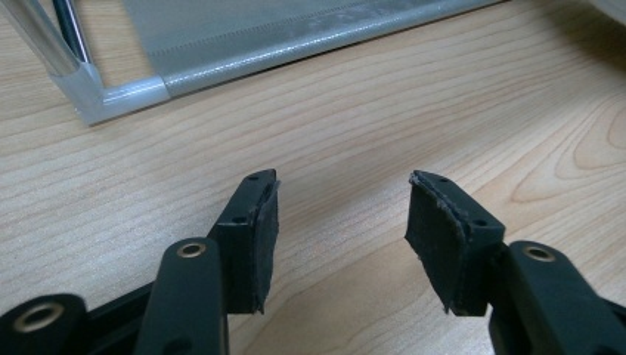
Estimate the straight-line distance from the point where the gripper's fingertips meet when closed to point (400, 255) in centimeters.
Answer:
3.6

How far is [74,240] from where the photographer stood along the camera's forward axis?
0.370ft

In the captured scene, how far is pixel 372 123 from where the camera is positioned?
0.506ft

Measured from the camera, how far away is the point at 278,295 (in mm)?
113

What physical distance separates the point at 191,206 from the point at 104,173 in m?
0.037

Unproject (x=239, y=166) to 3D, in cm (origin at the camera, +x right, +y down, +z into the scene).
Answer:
(-3.1, -0.5, 13.5)

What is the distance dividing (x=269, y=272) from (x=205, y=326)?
0.122 ft

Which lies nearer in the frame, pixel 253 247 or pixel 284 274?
pixel 253 247

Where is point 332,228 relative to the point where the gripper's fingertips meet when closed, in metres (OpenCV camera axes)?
(-0.002, 0.013, 0.014)

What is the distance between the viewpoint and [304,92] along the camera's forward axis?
0.157 metres

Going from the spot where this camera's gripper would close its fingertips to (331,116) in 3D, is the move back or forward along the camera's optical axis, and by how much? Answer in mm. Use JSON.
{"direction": "forward", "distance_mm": 39}

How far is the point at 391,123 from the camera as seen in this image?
0.511 feet

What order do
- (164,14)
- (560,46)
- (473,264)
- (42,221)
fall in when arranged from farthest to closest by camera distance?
(560,46), (164,14), (42,221), (473,264)

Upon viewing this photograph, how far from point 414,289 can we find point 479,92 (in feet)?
0.381

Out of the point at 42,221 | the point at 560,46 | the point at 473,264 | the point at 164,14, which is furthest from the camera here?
the point at 560,46

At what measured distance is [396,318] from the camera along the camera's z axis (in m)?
0.115

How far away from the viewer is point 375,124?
0.505 feet

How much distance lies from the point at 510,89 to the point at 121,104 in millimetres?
196

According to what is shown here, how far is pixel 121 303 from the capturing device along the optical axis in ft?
0.204

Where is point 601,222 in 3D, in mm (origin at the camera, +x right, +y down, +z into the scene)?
(131, 20, 145)

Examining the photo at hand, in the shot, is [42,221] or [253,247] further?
[42,221]

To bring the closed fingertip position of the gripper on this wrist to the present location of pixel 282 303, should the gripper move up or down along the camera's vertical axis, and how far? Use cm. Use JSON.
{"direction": "down", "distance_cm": 3.7}

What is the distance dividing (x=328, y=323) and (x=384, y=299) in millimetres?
22

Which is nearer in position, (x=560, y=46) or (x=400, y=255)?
(x=400, y=255)

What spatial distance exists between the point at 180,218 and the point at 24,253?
0.051m

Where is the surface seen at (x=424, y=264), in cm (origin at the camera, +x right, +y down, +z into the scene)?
(3.1, 2.4, 9.0)

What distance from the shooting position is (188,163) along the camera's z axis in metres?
0.132
